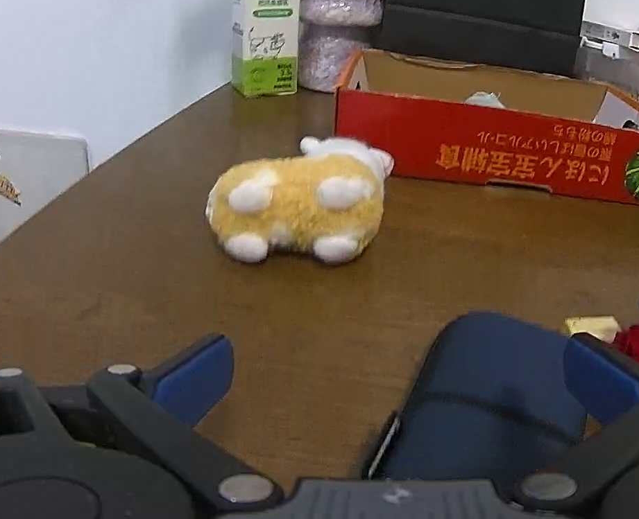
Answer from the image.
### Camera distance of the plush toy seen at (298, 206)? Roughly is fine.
Around 29cm.

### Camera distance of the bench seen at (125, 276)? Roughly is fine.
Around 29cm.

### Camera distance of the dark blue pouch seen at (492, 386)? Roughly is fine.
Around 19cm.

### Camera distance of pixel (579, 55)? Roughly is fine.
Around 57cm.

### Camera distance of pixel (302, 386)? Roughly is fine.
Around 23cm.

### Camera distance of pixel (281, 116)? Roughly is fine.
Around 57cm.

